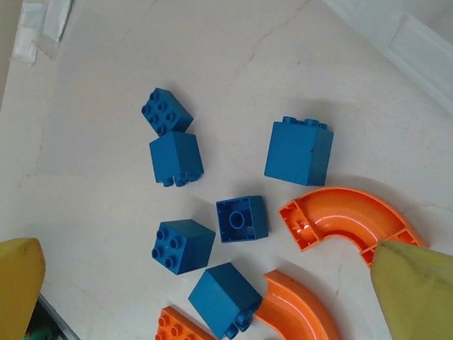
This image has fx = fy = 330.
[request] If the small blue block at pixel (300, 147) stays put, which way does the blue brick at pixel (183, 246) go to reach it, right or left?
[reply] Right
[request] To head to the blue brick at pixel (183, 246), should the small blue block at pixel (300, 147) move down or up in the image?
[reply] Down
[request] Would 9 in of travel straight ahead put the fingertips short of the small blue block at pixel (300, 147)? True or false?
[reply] False
